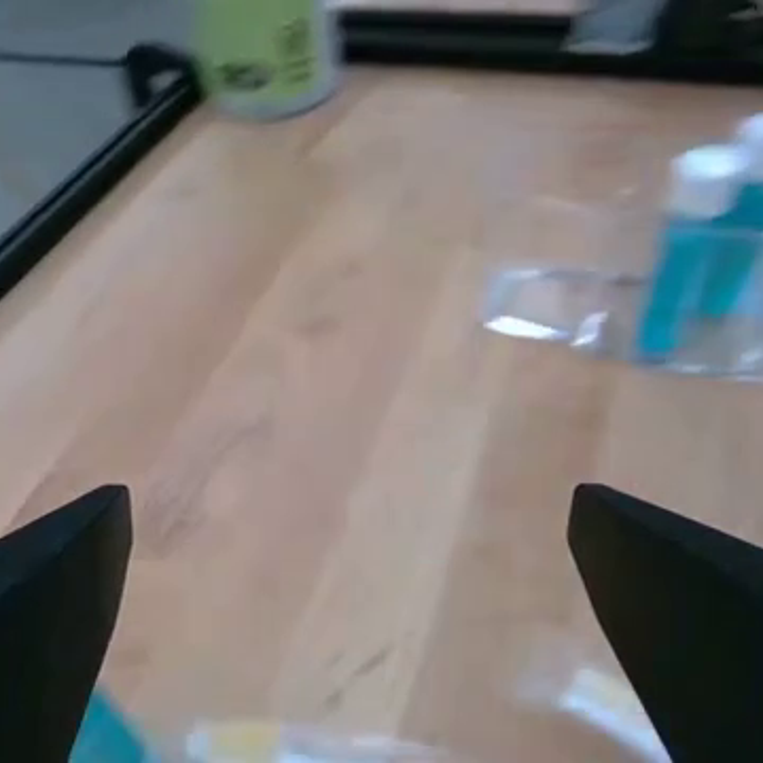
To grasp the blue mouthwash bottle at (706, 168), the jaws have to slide right.
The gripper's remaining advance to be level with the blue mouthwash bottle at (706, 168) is 18.1 centimetres.
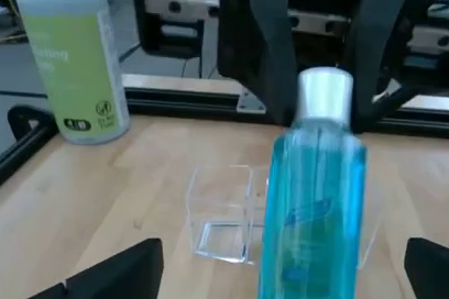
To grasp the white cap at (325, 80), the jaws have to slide right.
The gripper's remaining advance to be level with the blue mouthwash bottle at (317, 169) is 1.9 centimetres.
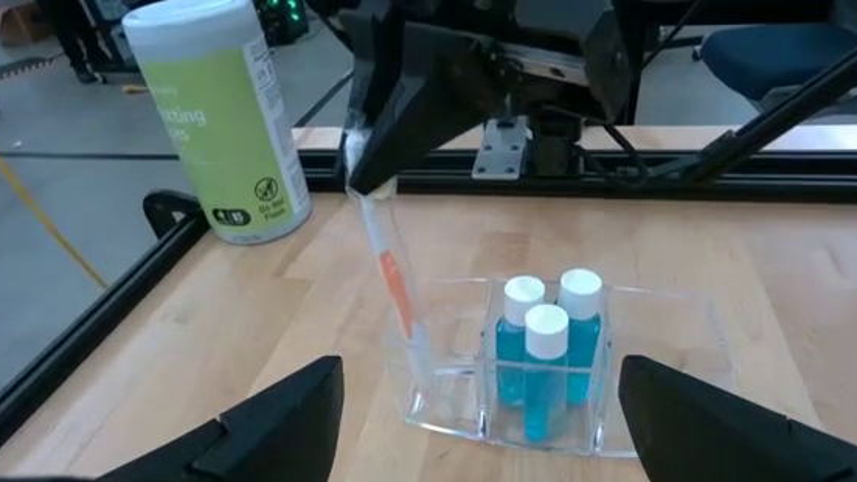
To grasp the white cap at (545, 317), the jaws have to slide right.
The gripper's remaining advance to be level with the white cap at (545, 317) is 14.0 centimetres.
